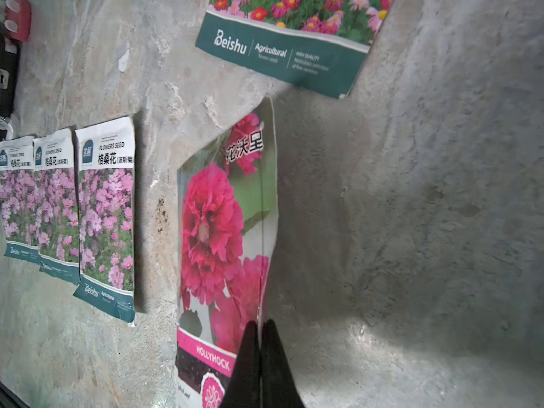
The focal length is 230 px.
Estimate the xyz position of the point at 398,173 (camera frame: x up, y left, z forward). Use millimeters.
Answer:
(13, -58, 111)

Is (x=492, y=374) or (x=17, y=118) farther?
(x=17, y=118)

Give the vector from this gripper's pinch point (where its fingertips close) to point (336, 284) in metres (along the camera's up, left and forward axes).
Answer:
(0.011, -0.040, 0.028)

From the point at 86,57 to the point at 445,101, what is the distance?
1.024 feet

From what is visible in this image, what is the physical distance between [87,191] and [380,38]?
27.6 cm

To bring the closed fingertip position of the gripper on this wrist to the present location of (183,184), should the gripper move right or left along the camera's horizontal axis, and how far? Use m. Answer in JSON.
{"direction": "left", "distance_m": 0.049}

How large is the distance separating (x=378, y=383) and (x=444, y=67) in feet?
0.45

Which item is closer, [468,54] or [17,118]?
[468,54]

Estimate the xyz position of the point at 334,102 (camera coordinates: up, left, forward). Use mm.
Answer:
(49, -32, 122)

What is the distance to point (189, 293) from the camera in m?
0.12

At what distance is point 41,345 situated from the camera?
0.31 meters

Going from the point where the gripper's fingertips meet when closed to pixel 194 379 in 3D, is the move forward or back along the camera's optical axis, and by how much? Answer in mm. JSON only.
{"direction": "forward", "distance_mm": 19}

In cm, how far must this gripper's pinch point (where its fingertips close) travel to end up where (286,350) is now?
5.4

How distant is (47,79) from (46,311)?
0.29 m

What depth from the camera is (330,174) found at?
123mm

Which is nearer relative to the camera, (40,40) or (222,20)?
(222,20)

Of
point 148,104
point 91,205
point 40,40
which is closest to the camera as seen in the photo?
point 148,104

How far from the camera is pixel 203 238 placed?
0.12 metres

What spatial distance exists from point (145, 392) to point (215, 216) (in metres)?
0.19

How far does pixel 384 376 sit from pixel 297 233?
76 millimetres

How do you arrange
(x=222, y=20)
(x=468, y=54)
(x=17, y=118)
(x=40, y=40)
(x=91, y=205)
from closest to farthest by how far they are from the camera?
(x=468, y=54) < (x=222, y=20) < (x=91, y=205) < (x=40, y=40) < (x=17, y=118)

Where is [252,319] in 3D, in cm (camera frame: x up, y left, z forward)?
(-4.4, 0.8, 9.3)

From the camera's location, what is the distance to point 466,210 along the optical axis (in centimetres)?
10.1

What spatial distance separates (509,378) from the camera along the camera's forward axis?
0.321ft

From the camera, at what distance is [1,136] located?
32.9 centimetres

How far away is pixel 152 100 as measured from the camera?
18.1 centimetres

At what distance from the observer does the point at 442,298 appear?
0.347ft
